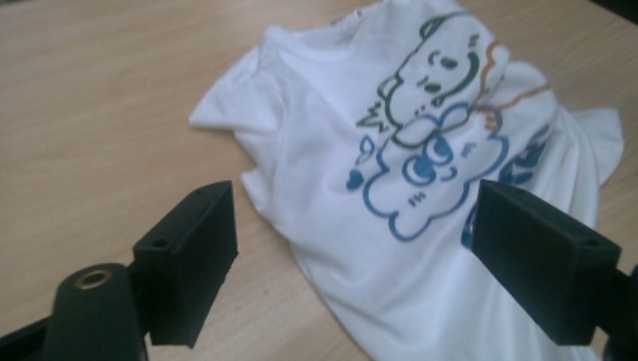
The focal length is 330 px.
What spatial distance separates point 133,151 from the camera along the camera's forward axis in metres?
0.245

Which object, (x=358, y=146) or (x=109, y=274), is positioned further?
(x=358, y=146)

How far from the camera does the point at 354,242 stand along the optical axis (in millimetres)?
208

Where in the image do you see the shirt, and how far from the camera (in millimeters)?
(420,187), 221 millimeters

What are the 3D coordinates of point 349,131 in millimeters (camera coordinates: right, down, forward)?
(24, -39, 259)

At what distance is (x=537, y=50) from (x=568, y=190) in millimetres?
184

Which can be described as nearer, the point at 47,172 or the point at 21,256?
the point at 21,256

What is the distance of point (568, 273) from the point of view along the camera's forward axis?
66 mm

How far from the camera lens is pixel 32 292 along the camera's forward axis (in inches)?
7.37

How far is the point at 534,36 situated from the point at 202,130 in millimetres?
357

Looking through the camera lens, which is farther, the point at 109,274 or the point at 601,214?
the point at 601,214

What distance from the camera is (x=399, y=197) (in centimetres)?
22.1

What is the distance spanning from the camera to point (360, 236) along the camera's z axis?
0.211 metres

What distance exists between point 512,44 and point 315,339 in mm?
347

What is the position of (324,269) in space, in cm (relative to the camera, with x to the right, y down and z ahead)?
(0.3, 5.4, 19.9)

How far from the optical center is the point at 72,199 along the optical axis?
220 millimetres

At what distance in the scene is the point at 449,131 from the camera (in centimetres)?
22.3

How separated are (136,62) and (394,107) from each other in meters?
0.238
